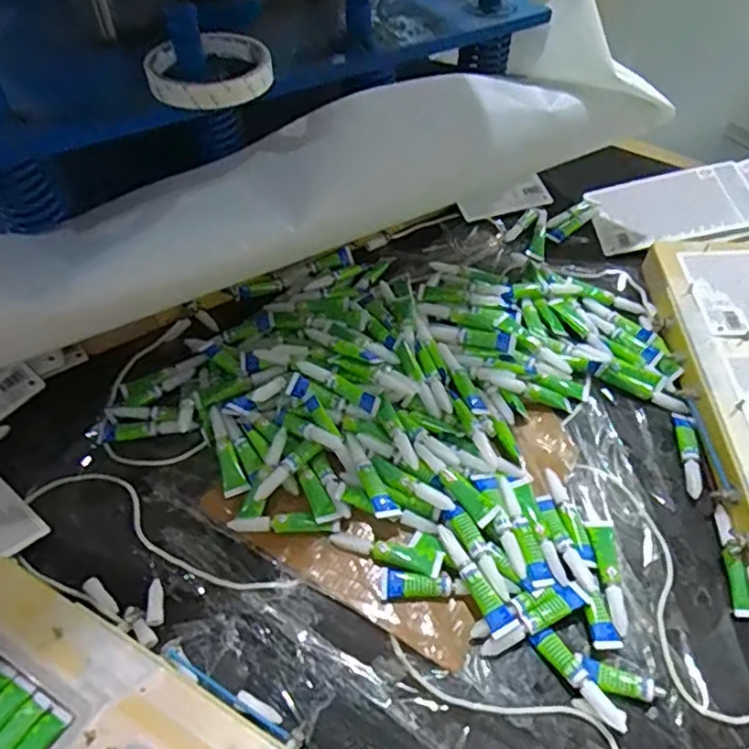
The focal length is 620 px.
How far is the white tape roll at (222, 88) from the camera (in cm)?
44.5
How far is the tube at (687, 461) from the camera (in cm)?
51.4
